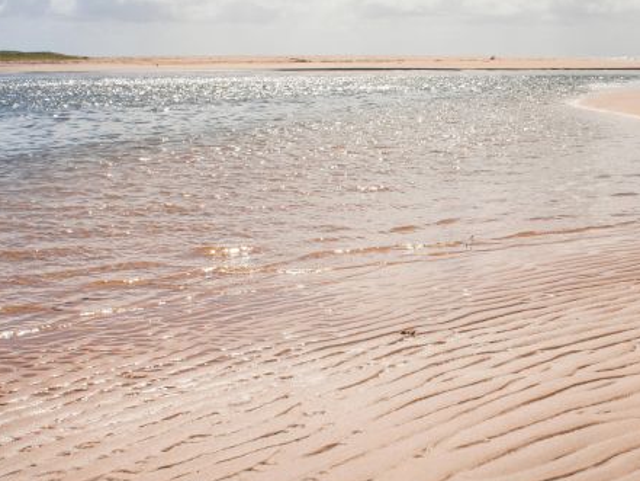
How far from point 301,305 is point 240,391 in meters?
1.97

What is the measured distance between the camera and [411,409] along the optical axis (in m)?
4.38

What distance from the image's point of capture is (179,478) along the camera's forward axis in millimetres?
3861

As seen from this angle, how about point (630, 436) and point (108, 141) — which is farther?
point (108, 141)

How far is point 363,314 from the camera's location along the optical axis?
6.39 m

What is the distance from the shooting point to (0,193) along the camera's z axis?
14.2 m

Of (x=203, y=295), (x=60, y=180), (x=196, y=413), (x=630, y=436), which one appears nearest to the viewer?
(x=630, y=436)

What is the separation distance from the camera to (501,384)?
4.58 m

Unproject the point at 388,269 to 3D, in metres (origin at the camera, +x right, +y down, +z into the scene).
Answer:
(0.79, 0.33, 8.02)

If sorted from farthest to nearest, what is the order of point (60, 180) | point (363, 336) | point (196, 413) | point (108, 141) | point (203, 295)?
point (108, 141) → point (60, 180) → point (203, 295) → point (363, 336) → point (196, 413)

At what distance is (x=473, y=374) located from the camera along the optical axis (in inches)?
189

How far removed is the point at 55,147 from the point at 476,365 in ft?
64.5

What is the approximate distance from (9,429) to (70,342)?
1625 millimetres

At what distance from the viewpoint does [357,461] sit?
3829 millimetres

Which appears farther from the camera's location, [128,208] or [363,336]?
[128,208]

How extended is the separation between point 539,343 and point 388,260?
334cm

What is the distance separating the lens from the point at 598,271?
23.8 ft

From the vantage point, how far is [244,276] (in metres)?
8.09

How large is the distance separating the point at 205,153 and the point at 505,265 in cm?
1331

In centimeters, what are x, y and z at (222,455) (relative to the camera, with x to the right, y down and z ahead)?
(-53, 120, 405)

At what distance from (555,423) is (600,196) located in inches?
342

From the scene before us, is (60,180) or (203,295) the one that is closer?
(203,295)

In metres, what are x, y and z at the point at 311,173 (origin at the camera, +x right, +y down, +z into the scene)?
(-0.16, -1.48, 15.63)
